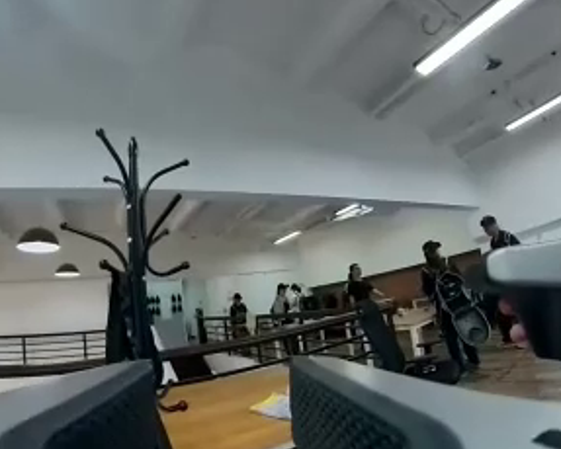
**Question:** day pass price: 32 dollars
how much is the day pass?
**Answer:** the day pass is 32 dollars.

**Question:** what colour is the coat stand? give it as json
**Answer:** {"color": "black"}

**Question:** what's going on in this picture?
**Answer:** it's a tilted view of a large indoor room with several people standing around beyond a railing, plus some furniture up close.

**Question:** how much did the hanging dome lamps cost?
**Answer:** can't tell from the photo.

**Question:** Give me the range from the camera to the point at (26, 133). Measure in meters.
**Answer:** 1.56 m.

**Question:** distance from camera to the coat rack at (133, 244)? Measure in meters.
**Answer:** 0.66 m.

